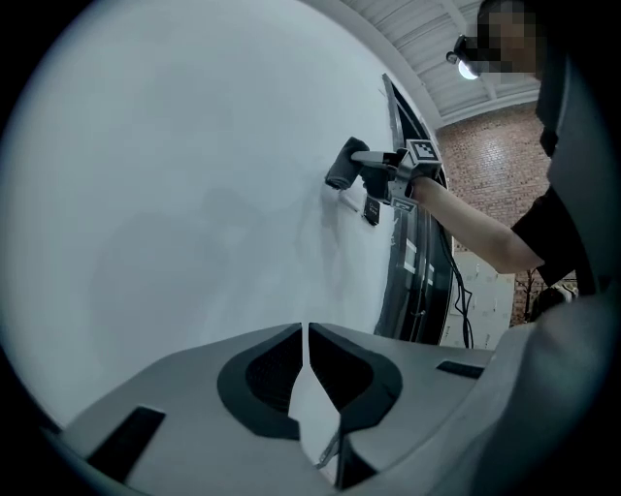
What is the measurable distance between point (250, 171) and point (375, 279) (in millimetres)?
460

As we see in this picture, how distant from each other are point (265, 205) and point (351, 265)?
0.887 feet

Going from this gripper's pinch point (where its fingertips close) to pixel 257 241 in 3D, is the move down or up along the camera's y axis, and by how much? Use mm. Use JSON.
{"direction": "up", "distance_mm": 56}

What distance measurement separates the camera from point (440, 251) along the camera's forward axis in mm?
1579

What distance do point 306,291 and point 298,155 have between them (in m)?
0.32

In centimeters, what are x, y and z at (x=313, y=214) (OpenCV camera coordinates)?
(0.9, -6.6, 33.7)

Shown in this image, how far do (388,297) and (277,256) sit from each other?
0.42 meters

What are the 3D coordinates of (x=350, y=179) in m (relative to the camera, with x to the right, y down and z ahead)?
(0.092, -0.144, 0.310)

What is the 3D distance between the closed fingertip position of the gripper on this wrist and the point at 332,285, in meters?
0.25

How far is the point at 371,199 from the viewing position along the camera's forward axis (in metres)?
0.46

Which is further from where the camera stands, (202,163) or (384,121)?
(384,121)

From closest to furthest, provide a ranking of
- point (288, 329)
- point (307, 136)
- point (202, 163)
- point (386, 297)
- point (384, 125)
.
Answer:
point (288, 329)
point (202, 163)
point (307, 136)
point (386, 297)
point (384, 125)

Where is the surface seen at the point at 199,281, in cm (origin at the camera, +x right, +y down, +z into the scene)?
(-18.3, 6.4, 20.5)

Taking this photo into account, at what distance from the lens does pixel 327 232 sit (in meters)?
0.35

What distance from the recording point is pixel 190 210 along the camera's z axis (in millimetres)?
203

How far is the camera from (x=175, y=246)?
18.7cm

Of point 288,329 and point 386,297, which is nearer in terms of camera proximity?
point 288,329

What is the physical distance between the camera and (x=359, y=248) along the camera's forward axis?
0.41 meters

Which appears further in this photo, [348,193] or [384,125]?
[384,125]

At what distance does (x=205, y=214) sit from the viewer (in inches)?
8.53

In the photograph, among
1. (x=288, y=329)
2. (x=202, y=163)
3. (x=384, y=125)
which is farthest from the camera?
(x=384, y=125)

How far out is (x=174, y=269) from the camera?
0.18m

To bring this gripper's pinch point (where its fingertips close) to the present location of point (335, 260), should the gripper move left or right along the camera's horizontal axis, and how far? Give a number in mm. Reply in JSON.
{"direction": "right", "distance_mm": 55}

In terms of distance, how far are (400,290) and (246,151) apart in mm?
634

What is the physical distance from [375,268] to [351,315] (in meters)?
0.17

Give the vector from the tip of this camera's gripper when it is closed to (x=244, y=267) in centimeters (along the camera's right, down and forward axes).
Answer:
(-12.6, -0.9, 13.7)

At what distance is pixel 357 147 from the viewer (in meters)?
0.29
